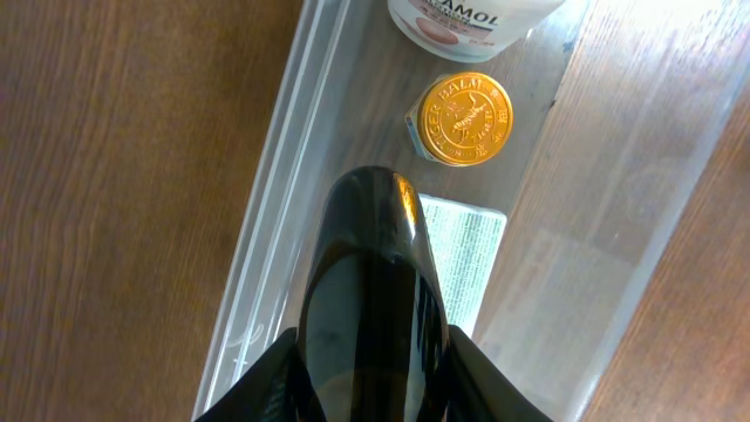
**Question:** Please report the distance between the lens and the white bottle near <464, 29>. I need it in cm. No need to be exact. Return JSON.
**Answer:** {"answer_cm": 14}

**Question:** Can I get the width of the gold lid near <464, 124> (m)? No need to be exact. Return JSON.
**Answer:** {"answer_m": 0.04}

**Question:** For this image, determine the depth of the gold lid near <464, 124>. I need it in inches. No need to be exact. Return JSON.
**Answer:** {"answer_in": 6}

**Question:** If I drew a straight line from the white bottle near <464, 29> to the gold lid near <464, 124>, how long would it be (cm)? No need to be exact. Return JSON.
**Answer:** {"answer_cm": 4}

